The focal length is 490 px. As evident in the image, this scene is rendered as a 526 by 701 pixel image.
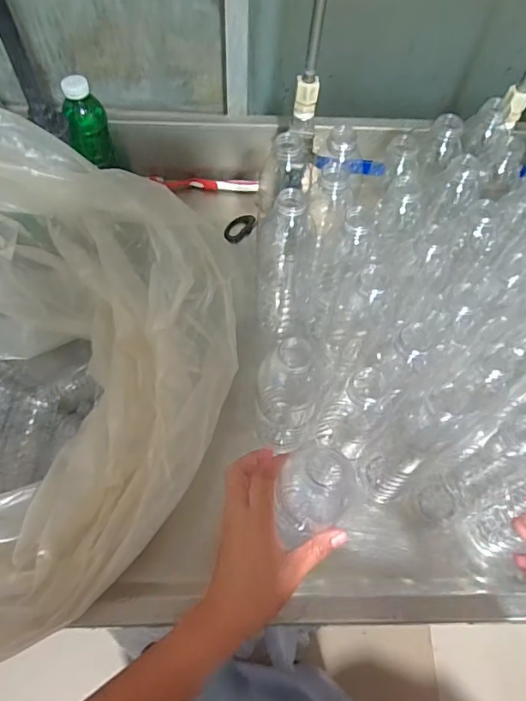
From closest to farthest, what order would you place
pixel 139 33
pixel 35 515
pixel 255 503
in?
pixel 255 503 < pixel 35 515 < pixel 139 33

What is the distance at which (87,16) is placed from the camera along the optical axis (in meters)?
0.677

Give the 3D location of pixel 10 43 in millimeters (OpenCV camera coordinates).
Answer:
(-261, -318, 504)

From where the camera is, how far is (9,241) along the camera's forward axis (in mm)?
494

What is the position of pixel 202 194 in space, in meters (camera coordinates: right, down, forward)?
(-0.092, -0.238, 0.740)

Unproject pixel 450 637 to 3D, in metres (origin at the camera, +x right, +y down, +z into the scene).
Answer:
(0.468, 0.717, 1.218)

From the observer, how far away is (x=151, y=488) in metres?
0.451

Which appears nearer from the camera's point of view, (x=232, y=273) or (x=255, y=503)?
(x=255, y=503)

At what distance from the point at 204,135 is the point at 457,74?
1.236 feet

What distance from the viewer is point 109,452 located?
465 millimetres

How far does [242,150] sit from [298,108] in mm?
156

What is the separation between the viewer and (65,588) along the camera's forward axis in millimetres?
414

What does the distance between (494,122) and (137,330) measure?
1.528 ft

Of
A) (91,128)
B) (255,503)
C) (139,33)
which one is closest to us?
(255,503)

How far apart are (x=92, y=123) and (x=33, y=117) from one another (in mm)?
78

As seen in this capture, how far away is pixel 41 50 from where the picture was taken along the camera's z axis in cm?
71.3

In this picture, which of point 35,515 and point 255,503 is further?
point 35,515

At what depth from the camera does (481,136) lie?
561mm

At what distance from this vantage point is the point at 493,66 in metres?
0.691

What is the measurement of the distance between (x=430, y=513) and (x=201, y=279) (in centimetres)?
35.4

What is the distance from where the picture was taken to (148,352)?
492 millimetres

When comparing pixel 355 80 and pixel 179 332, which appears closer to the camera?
pixel 179 332

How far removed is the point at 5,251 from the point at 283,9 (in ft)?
1.577
